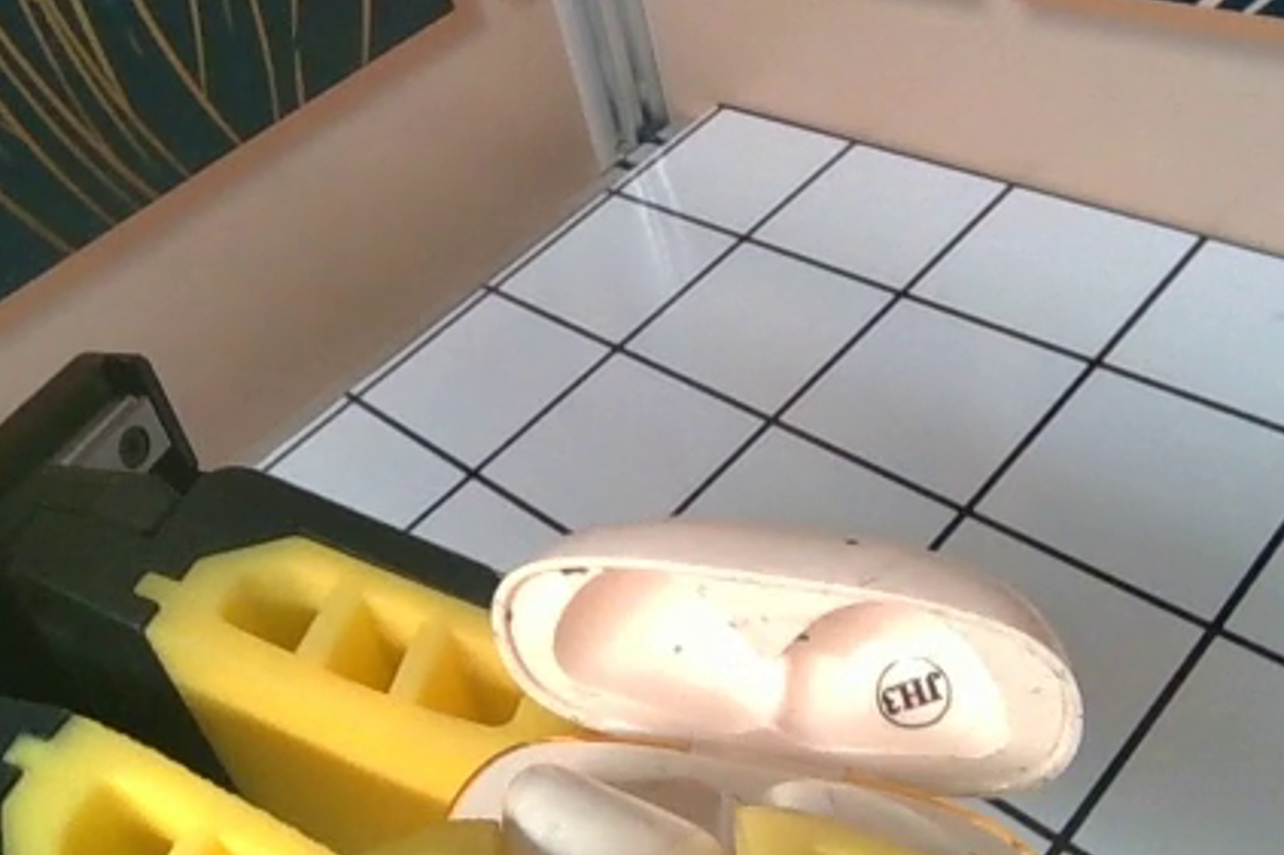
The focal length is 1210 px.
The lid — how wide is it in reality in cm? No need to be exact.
2
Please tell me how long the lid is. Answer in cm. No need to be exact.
5
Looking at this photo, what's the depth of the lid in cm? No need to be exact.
11
